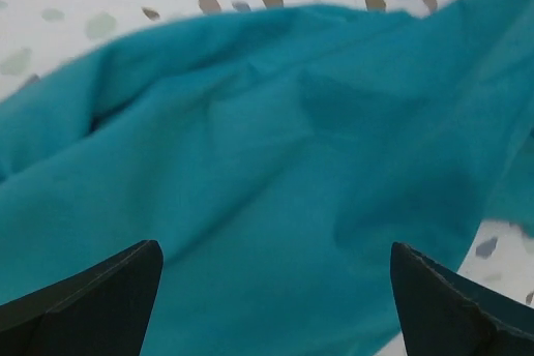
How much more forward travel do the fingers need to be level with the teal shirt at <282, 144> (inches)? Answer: The teal shirt at <282, 144> is 3.5in ahead.
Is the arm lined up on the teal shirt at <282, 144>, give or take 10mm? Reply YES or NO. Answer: NO
